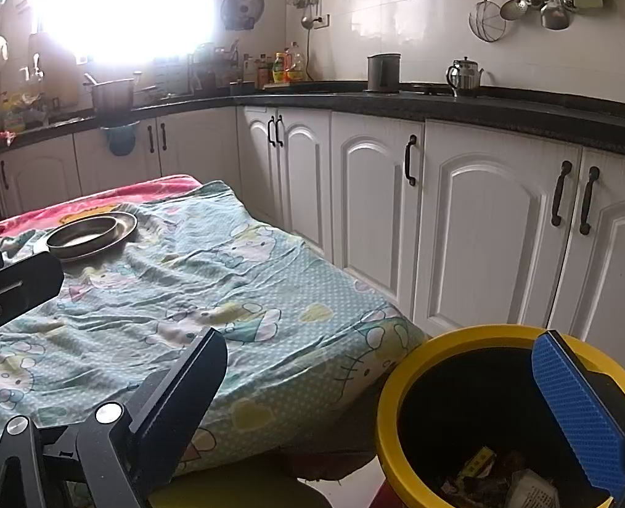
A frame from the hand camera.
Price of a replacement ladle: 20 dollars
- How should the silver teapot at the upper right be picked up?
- By its handle, keeping it upright.
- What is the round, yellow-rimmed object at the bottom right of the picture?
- It is a trash bin with some rubbish inside.
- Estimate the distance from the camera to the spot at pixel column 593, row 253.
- Seen from the camera, the spot at pixel column 593, row 253 lies at a depth of 55.1cm.
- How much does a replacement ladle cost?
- 20 dollars
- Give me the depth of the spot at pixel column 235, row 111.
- The estimated depth of the spot at pixel column 235, row 111 from the camera is 178.5cm.
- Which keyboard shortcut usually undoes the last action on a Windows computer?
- Ctrl+Z
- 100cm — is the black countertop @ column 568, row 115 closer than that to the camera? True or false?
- True.
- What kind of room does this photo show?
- It shows a kitchen with white cabinets along the walls.
